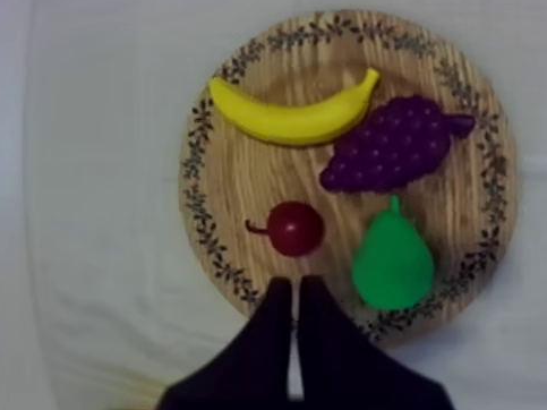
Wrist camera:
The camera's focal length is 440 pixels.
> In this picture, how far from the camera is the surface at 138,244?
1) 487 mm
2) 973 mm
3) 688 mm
1
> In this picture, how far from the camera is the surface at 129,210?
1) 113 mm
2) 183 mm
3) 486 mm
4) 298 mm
3
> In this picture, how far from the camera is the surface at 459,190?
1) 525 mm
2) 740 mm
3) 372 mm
3
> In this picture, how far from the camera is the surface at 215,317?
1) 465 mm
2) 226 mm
1
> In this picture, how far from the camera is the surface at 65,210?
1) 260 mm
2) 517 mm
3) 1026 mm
2
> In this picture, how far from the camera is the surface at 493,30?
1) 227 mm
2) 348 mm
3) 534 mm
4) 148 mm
2
